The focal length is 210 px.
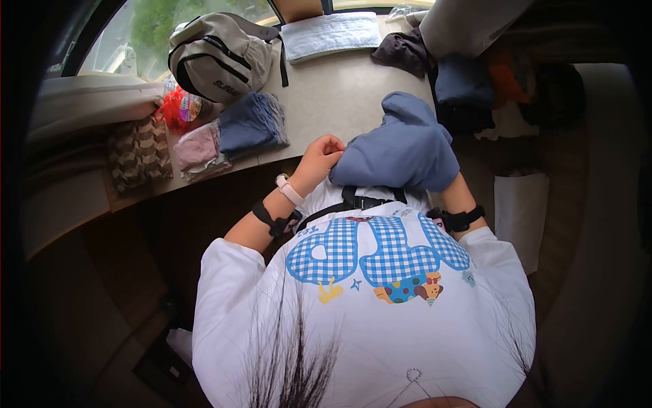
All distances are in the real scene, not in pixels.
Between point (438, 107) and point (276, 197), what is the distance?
706mm

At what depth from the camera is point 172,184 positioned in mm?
849

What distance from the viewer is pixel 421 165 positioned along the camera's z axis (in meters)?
0.318

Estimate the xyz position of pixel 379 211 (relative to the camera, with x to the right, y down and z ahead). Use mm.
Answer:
(65, 15, 324)

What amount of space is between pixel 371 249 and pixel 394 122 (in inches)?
10.45

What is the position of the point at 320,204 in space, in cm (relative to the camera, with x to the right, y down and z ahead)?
(-3.4, 0.5, 39.2)

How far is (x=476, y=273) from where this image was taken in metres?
0.209

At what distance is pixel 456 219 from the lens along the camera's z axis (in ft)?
1.124

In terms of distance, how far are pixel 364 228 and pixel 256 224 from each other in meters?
0.185

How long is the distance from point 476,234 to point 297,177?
33.0cm

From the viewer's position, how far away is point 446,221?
0.369 m

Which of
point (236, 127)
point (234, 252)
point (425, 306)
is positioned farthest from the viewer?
point (236, 127)

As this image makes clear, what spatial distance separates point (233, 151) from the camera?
73.3 cm

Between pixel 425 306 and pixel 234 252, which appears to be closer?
pixel 425 306

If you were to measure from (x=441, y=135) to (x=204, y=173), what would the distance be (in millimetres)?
892

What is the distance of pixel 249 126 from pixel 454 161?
675 millimetres

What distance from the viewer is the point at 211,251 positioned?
26.6 cm

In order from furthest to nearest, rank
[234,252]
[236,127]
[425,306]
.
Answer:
[236,127]
[234,252]
[425,306]

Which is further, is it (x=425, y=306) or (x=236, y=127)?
(x=236, y=127)

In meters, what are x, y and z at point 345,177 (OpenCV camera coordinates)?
(0.011, -0.042, 0.360)

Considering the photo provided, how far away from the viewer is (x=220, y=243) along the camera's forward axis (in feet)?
0.879

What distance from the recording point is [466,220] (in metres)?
0.333
